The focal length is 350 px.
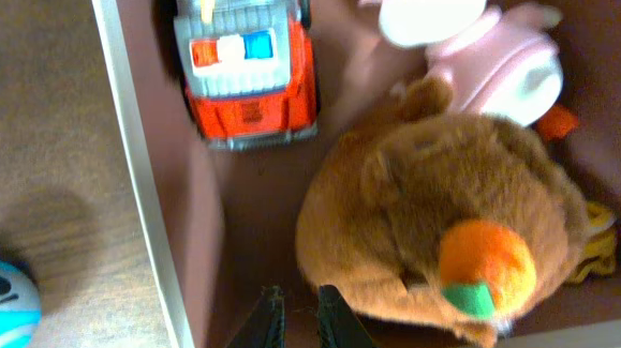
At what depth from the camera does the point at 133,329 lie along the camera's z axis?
0.669 feet

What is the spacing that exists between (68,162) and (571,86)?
273 mm

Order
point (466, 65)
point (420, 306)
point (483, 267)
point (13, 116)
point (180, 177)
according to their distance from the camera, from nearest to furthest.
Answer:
point (483, 267), point (420, 306), point (180, 177), point (466, 65), point (13, 116)

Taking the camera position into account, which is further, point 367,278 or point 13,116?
point 13,116

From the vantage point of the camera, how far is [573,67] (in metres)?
0.17

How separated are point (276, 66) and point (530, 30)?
11.4 cm

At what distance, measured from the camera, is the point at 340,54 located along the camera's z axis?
0.19 m

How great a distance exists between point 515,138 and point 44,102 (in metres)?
0.23

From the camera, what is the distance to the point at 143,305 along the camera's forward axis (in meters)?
0.20

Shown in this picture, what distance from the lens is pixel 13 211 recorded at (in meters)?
0.20

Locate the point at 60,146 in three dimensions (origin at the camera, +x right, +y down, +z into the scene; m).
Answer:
(-0.143, -0.016, 0.196)

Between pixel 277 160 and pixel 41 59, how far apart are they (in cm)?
14.4

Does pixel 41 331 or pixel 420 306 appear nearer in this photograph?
pixel 420 306

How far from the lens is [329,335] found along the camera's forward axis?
0.221 ft

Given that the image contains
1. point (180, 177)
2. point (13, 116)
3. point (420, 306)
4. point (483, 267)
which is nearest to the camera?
point (483, 267)

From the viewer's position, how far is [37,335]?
0.20 m

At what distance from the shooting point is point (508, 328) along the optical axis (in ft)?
0.43

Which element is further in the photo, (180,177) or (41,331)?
(41,331)

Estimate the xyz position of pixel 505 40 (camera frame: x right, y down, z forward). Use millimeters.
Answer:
(84, -57, 150)

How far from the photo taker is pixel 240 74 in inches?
5.03

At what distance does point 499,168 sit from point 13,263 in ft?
0.84

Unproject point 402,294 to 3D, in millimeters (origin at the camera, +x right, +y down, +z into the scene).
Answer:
(30, 40, 114)
